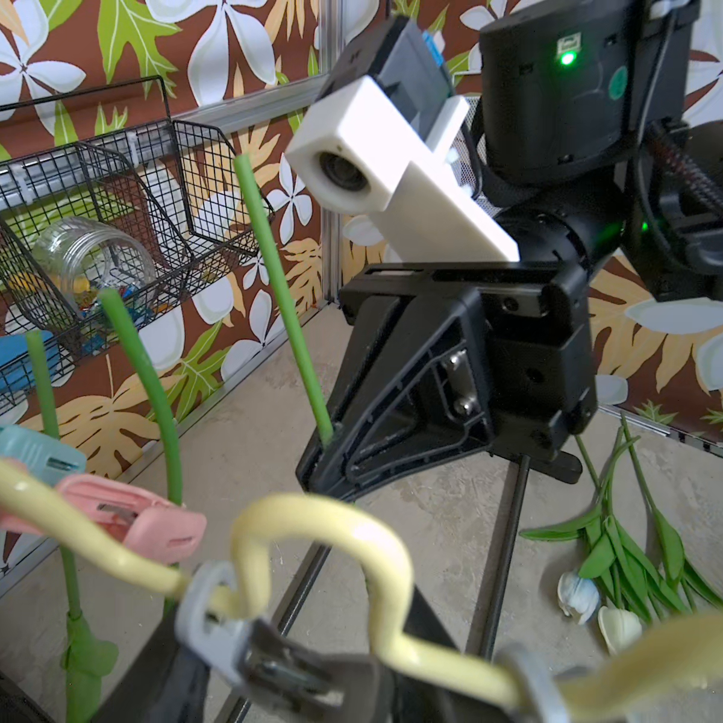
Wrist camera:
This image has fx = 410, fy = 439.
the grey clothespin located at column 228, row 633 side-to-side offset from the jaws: Left by 1.4 cm
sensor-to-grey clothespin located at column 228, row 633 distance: 7.5 cm
